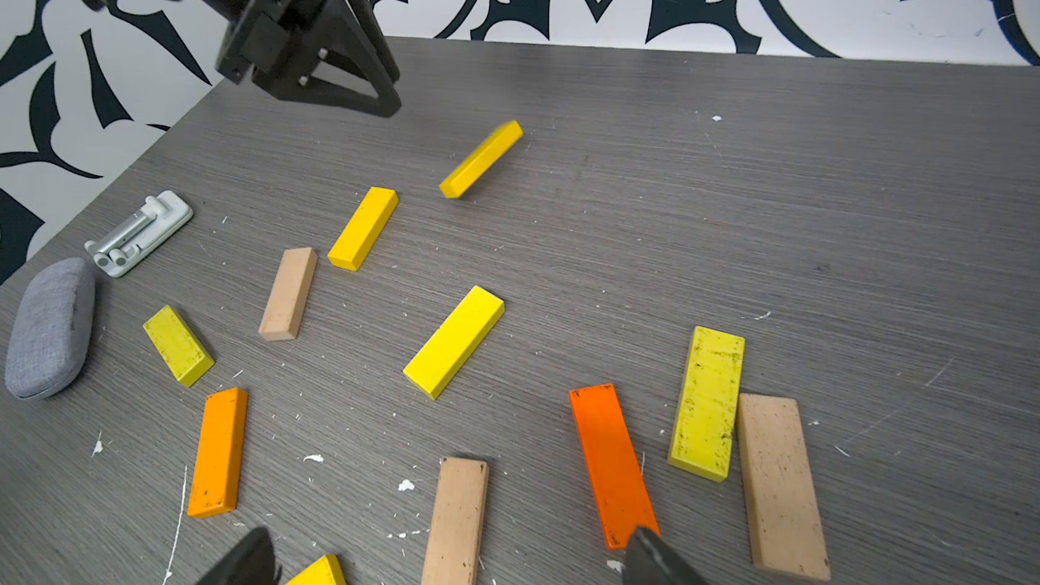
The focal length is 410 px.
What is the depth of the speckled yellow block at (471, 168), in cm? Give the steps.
Actual size ≈ 10.4 cm
Edges: (444, 195), (518, 123)
Size in the image = √((518 − 444)² + (195 − 123)²) = 103 px
Depth = focal length × actual size ÷ size in the image = 410 × 10.4 ÷ 103 = 41.4 cm
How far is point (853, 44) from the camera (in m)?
0.425
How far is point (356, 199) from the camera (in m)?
0.453
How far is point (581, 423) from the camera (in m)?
0.263
